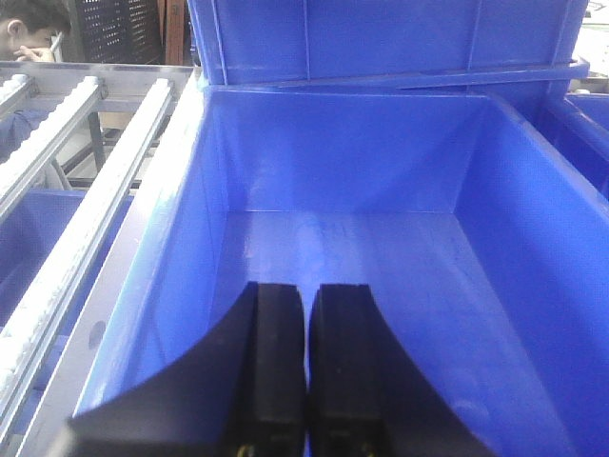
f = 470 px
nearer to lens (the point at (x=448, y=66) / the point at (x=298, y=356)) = The point at (x=298, y=356).
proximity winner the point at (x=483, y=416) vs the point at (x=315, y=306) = The point at (x=315, y=306).
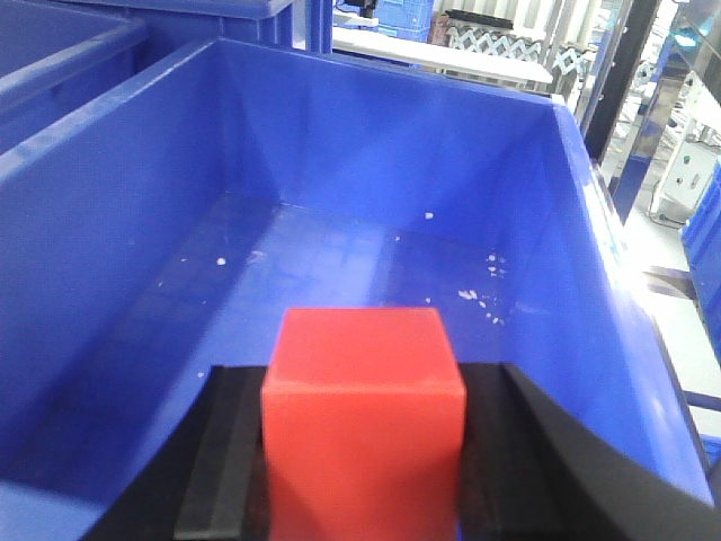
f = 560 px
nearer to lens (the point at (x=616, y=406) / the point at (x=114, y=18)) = The point at (x=616, y=406).
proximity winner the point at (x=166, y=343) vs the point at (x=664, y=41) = The point at (x=166, y=343).
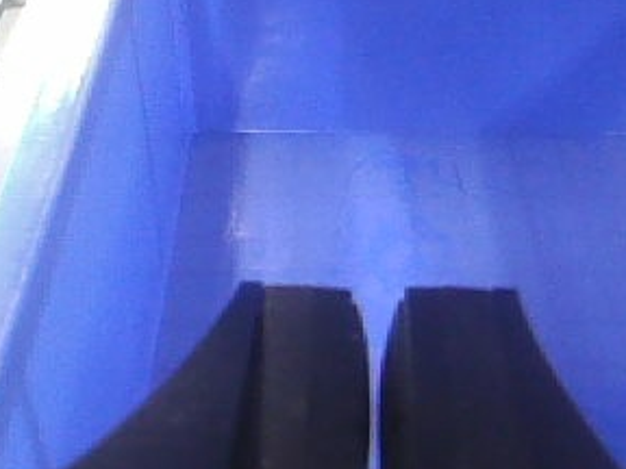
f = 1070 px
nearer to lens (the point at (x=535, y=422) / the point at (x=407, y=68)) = The point at (x=535, y=422).
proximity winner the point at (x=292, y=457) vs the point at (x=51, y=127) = The point at (x=292, y=457).
